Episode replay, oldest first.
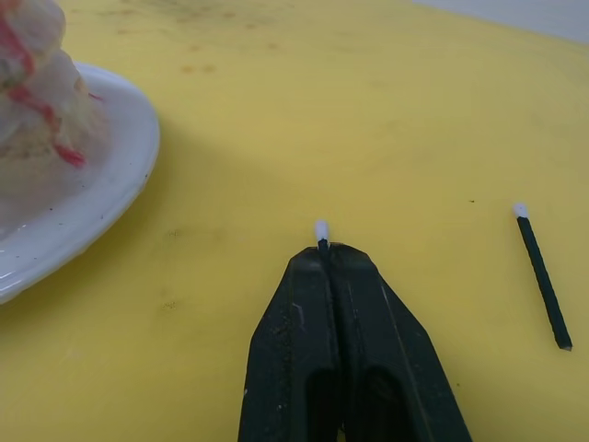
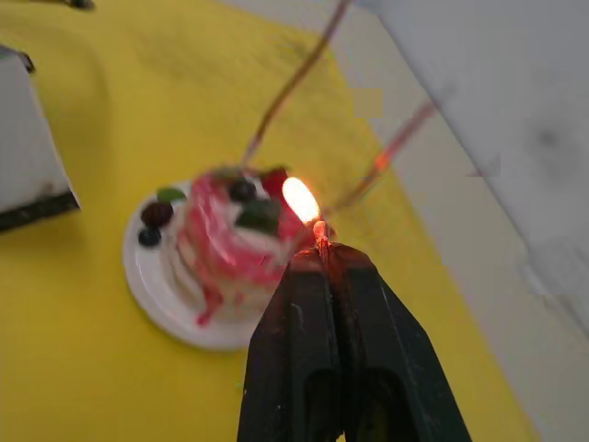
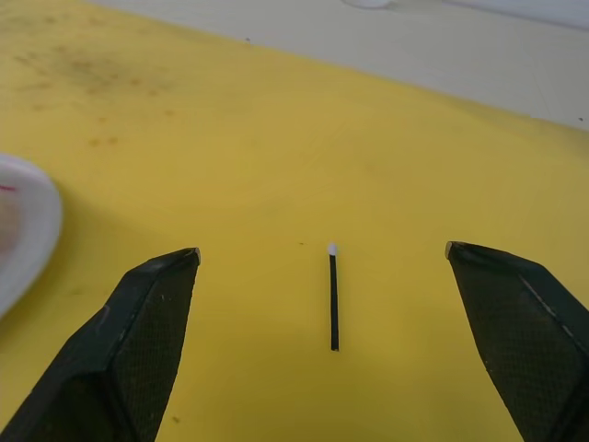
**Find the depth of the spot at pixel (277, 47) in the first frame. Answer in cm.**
20.5 centimetres

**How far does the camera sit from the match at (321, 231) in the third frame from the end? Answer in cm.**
11.2 centimetres

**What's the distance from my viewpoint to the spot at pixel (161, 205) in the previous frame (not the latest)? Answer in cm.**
23.3 centimetres

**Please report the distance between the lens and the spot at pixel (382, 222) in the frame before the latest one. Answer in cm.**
38.2 centimetres

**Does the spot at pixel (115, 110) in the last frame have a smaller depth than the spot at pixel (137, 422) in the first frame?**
Nope

